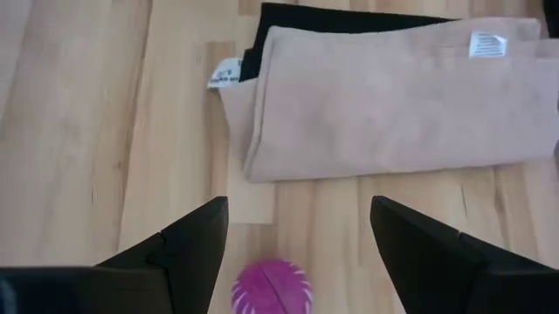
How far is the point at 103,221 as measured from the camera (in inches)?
9.97

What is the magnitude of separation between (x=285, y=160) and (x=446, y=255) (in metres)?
0.17

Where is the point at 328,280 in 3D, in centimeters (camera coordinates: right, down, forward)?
(4.1, 9.7, 22.8)

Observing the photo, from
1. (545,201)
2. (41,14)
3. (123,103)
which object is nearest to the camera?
(545,201)

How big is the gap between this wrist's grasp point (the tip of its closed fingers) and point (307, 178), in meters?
0.13

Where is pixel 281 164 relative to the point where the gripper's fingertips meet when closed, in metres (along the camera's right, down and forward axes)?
(-0.008, -0.015, 0.124)

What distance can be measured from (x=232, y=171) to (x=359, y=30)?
0.18 metres

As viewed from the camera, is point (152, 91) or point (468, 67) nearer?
point (468, 67)

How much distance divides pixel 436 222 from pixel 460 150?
7.04 inches

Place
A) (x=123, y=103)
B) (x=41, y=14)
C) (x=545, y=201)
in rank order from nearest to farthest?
(x=545, y=201) → (x=123, y=103) → (x=41, y=14)

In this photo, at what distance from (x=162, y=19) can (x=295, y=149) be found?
0.21 meters

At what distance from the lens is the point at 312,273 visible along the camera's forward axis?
0.23 meters

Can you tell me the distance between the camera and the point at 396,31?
259mm

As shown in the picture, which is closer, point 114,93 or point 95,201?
point 95,201

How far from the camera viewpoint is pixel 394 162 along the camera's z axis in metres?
0.23

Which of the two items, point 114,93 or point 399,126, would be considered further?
point 114,93

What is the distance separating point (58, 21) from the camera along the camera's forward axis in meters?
0.31

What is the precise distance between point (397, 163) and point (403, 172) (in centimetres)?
1.7

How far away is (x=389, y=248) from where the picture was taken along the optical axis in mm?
93

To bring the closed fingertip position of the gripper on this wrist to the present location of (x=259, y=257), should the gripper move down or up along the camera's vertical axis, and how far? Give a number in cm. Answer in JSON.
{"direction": "down", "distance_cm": 6.3}

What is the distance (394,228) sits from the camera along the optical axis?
0.09 metres

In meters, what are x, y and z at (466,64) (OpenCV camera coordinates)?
(0.161, -0.081, 0.239)

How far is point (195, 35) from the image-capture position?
29.2cm

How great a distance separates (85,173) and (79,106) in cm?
7.0

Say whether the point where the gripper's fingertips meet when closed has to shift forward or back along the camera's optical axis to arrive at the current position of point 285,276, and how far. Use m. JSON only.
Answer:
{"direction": "forward", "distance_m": 0.089}

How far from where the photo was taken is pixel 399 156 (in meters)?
0.23

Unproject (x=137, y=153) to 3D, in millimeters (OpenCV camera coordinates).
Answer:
(-132, -6, 266)
